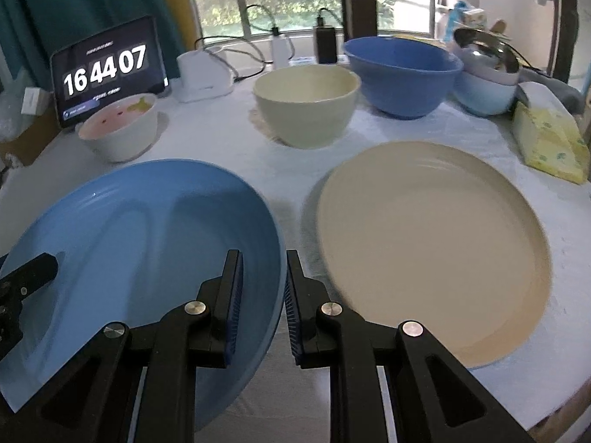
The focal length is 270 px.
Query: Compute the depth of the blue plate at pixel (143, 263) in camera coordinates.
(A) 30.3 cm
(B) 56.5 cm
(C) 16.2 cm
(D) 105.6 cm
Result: C
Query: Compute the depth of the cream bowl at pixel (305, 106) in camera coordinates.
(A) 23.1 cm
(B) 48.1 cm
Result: A
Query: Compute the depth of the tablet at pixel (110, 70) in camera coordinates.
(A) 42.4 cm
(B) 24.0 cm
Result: A
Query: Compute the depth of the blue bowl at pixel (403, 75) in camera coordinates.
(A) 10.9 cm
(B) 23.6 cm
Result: B
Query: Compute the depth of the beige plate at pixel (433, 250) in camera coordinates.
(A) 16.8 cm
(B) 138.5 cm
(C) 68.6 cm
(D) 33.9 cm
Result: A
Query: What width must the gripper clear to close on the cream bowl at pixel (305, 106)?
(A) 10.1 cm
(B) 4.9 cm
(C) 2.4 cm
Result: A
